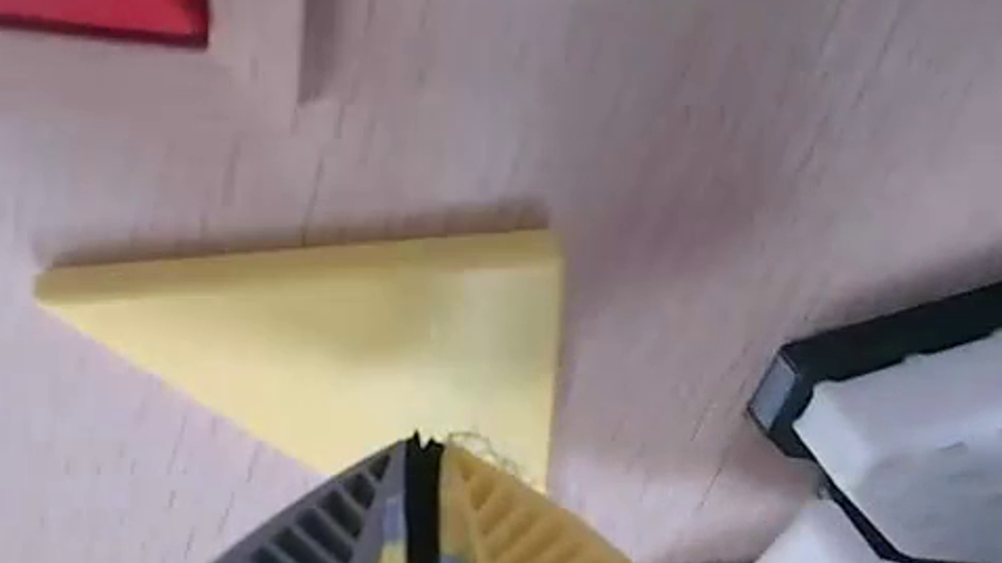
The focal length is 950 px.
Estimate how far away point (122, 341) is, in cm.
13.2
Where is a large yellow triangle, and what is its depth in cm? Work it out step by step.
Pixel: (364, 330)
Edges: (124, 356), (555, 356)
Apparent size = 555 - 124 = 431 px
True size ≈ 6.3 cm
Distance from the camera = focal length * true size / apparent size = 950 * 6.3 / 431 = 13.9 cm
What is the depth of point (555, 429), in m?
0.160
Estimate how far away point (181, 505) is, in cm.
15.2
